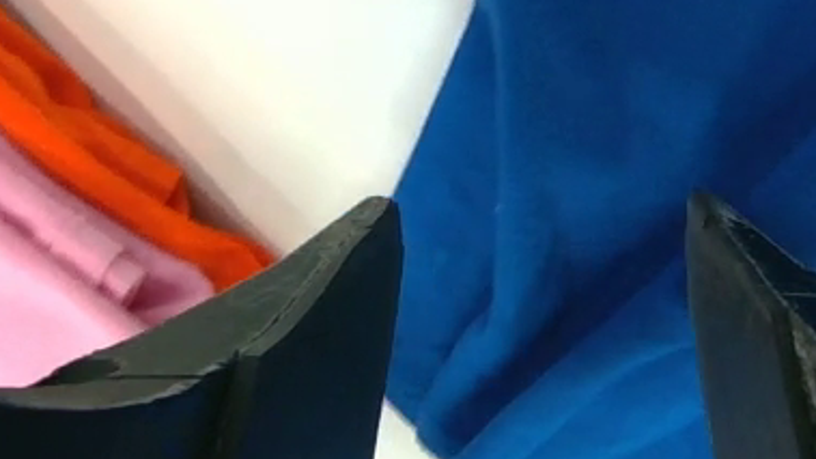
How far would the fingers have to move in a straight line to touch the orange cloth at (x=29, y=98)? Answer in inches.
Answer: I estimate 5.7 inches.
